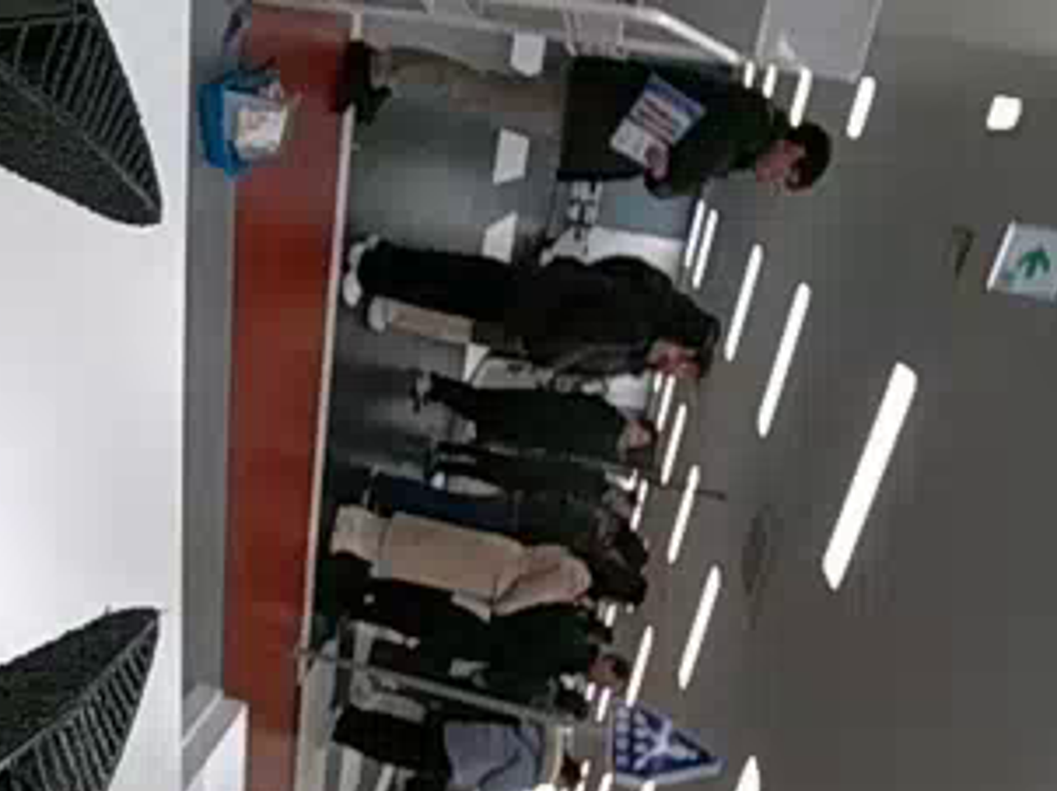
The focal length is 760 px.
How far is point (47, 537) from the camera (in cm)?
42.2
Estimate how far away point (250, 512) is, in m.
2.877
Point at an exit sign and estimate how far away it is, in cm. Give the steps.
Pixel: (1037, 264)
Opposite edges: (1028, 296), (1043, 227)
Span in pixels = √((1043 - 1028)² + (296 - 227)²) = 71 px
True span ≈ 23.7 cm
Depth = focal length · true span / span in pixels = 760 · 23.7 / 71 = 253.7 cm
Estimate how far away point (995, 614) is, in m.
2.778
